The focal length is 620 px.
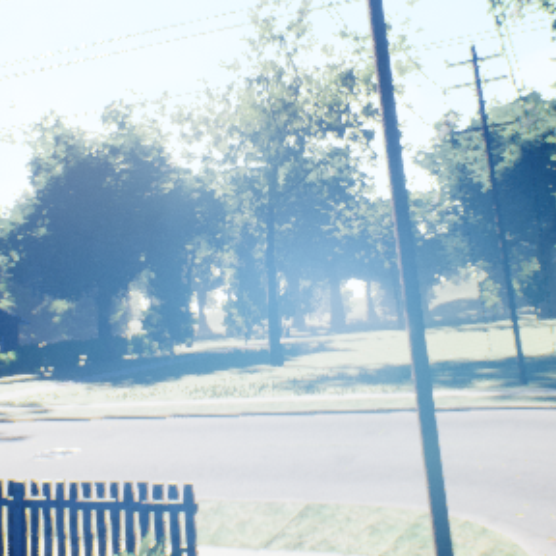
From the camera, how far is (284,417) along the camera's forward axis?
1919 centimetres

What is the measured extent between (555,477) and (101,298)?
5826 centimetres

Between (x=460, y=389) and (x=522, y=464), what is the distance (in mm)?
10578

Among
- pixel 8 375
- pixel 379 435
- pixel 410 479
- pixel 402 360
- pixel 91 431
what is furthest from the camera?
pixel 8 375

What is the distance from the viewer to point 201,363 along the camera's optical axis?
4647 centimetres

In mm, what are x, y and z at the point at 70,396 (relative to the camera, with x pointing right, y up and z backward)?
(-10191, -5605, -30736)

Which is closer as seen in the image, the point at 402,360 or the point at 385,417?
the point at 385,417

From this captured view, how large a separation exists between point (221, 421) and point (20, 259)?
4568cm

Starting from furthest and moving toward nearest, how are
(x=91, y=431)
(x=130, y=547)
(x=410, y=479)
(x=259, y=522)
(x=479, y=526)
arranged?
(x=91, y=431) > (x=410, y=479) > (x=259, y=522) > (x=479, y=526) > (x=130, y=547)

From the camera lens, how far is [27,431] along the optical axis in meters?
20.7

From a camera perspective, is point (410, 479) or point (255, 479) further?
point (255, 479)

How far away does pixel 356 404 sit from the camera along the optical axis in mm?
19881

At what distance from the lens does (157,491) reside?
7.25 m

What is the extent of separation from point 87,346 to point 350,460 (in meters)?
53.5

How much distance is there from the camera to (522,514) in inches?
359

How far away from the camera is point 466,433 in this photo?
14772 millimetres

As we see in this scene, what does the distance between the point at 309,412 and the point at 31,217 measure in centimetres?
4208

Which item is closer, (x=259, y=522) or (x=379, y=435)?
(x=259, y=522)

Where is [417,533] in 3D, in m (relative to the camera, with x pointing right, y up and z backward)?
(1.79, -3.24, -8.48)

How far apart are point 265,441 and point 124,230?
161 feet

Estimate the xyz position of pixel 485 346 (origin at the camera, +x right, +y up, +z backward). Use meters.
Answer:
(12.98, -4.04, -40.03)

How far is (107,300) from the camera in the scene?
6442 cm

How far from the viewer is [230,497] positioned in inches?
444
